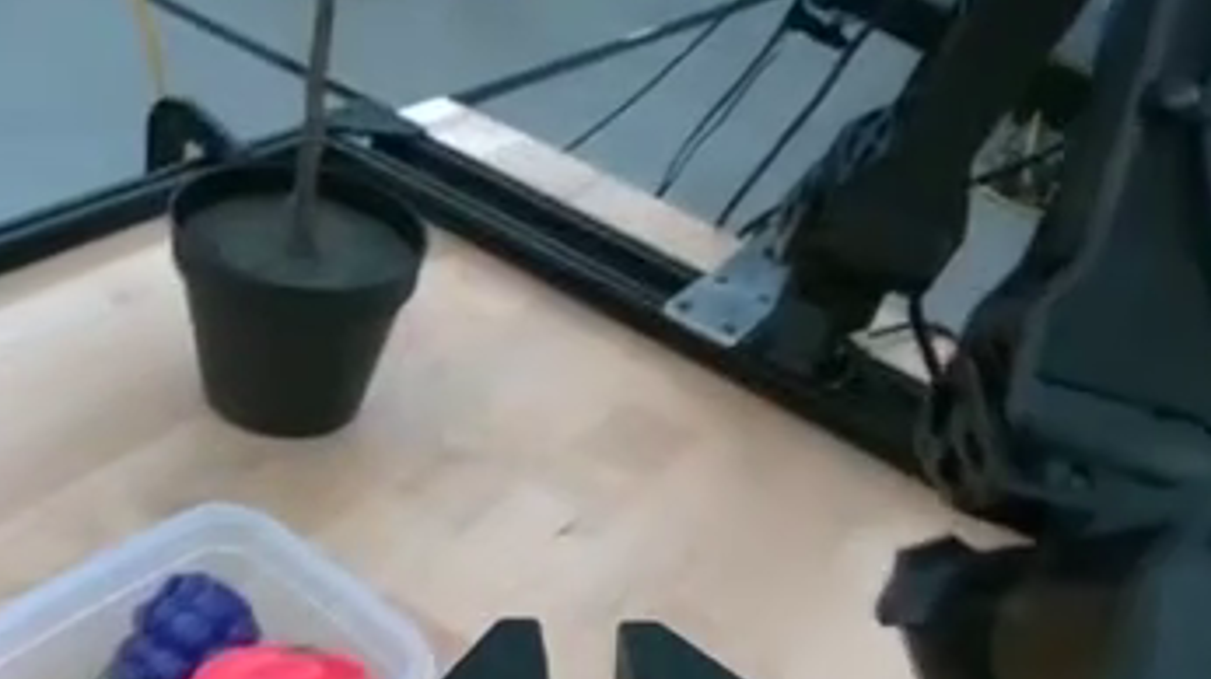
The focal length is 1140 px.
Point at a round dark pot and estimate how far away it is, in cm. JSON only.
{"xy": [292, 316], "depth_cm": 50.7}
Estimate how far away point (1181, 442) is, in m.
0.310
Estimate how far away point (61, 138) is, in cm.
261.9
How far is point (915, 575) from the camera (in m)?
0.350
